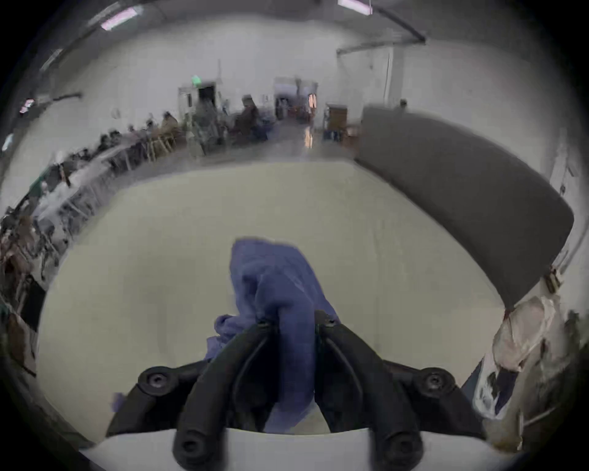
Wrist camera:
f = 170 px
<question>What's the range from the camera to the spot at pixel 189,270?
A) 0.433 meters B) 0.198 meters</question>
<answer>A</answer>
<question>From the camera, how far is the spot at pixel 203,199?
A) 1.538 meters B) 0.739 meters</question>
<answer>B</answer>
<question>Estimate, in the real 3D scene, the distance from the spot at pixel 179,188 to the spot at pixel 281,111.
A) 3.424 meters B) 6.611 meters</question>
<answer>B</answer>
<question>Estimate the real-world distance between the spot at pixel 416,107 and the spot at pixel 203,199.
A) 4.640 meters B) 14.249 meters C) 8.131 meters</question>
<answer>C</answer>
